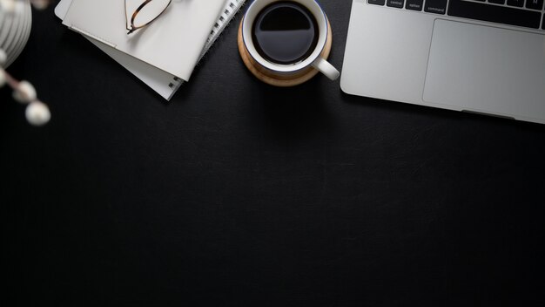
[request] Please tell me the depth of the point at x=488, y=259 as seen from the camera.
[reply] About 95.3 cm.
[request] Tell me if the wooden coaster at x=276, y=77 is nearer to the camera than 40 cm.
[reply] No.
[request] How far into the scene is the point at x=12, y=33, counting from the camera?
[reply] About 87.2 cm.
